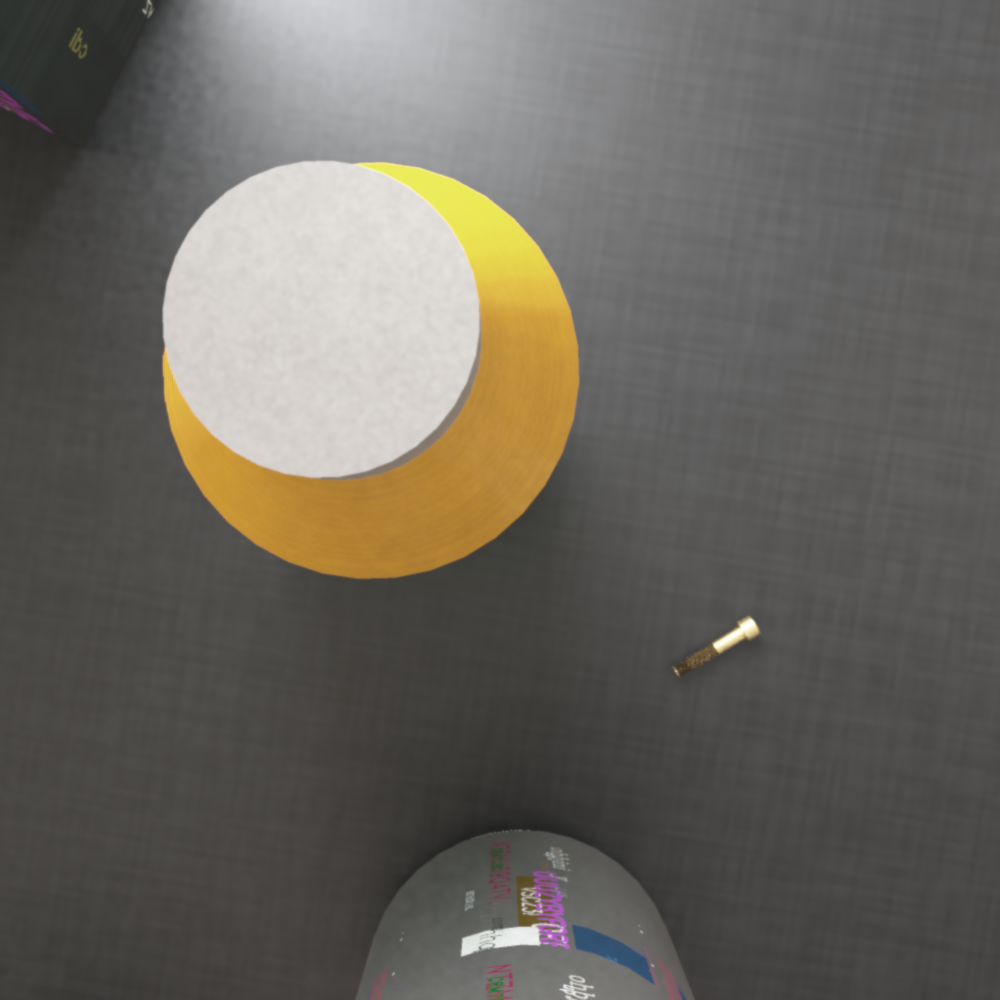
Input: Which one is closer up, the spot at <441, 986> or the bolt at <720, 645>?
Output: spot at <441, 986>
Input: How much distance separates the camera from the bottle at <366, 366>? In m, please.
Output: 0.119
Input: In this picture, how far from the camera is the spot at <29, 305>? In m, please.
Output: 0.270
Input: How far is the spot at <654, 915> from me, looking through this camera? In m, please.
Output: 0.248
Input: What depth would a depth sensor at the camera report for the spot at <266, 438>? In m, please.
Output: 0.119
Input: Estimate the distance between the camera and the spot at <55, 124>. In m, please.
Output: 0.253
Input: Is the spot at <549, 440> further away from the camera than the spot at <576, 426>?
Output: No.
Input: Quick check: how far is the bolt at <720, 645> from the spot at <654, 915>? In m, please.
Output: 0.056
